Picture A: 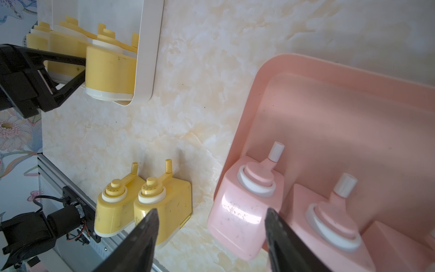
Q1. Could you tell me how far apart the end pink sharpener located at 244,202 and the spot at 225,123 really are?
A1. about 10.9 cm

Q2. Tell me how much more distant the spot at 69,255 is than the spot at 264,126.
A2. about 33.1 cm

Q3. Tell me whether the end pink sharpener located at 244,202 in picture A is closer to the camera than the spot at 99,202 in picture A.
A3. yep

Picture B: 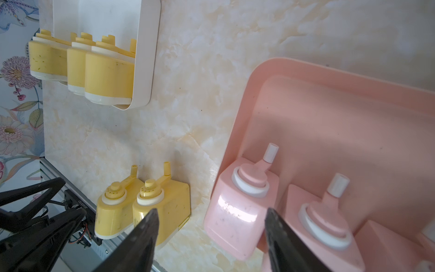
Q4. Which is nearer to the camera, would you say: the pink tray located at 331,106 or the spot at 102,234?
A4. the pink tray located at 331,106

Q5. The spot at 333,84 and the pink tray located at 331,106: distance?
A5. about 2.2 cm

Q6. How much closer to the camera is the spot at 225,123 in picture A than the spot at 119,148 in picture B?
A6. 11.4 cm

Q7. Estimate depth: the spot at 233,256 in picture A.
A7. about 24.6 cm

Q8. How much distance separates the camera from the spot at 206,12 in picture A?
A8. about 20.5 cm

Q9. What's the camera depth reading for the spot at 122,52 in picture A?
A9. about 20.6 cm

